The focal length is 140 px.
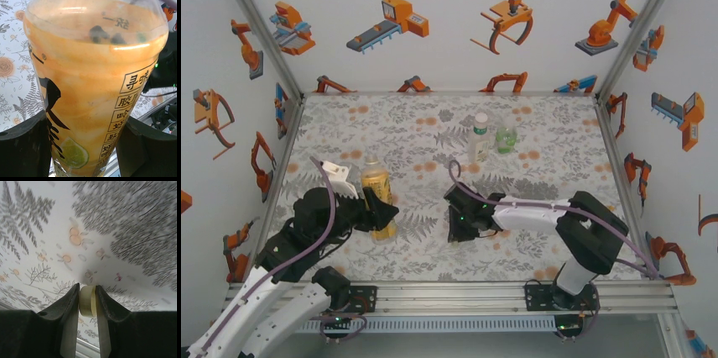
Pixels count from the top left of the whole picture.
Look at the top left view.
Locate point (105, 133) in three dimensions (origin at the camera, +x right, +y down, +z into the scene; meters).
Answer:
(0.010, 0.026, 0.083)

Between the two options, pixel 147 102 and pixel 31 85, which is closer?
pixel 31 85

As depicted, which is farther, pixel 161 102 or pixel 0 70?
pixel 161 102

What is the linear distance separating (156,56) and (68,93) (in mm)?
41

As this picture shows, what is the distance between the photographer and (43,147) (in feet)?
0.316

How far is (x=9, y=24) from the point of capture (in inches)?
12.99

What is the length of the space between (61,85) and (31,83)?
0.970 ft

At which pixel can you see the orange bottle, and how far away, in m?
[95,73], 0.056 m

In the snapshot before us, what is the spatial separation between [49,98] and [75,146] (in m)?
0.036

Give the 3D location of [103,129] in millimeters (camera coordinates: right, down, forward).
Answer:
(8, 22, 79)

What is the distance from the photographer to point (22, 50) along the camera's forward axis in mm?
334

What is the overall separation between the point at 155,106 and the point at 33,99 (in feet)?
1.411

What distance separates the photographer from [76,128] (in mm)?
77

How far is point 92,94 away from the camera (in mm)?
62

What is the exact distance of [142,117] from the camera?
0.495m

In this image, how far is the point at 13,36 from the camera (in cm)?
33.0

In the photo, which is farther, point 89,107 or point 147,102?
point 147,102

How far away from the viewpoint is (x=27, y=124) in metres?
0.086
